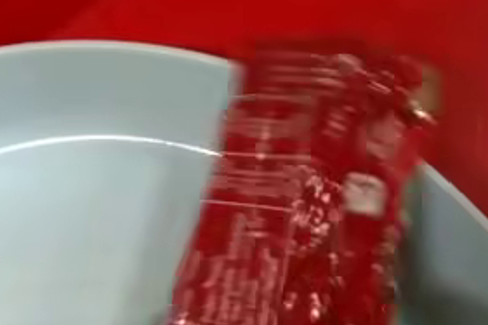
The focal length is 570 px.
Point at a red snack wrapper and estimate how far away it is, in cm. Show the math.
Pixel: (283, 287)
Edge pixels: (188, 250), (391, 294)
Span in pixels = √((391 − 188)² + (294 − 250)²) = 208 px
Real span ≈ 3.1 cm
Distance from the camera = focal length × real span ÷ span in pixels = 570 × 3.1 ÷ 208 = 8.5 cm
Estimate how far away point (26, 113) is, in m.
0.109
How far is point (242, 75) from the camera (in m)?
0.096
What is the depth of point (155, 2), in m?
0.127
